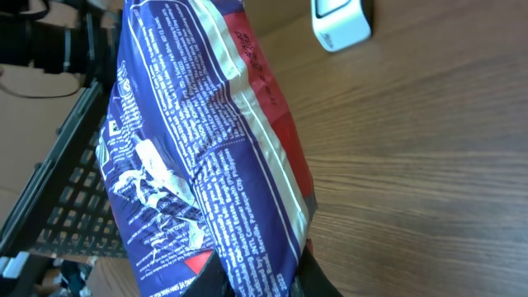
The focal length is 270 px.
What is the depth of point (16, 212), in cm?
41.7
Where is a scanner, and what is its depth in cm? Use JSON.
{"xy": [340, 21], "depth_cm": 44.5}
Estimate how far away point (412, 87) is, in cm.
36.0
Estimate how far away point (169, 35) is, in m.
0.077
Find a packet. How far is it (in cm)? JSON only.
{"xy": [207, 148], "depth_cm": 6.9}
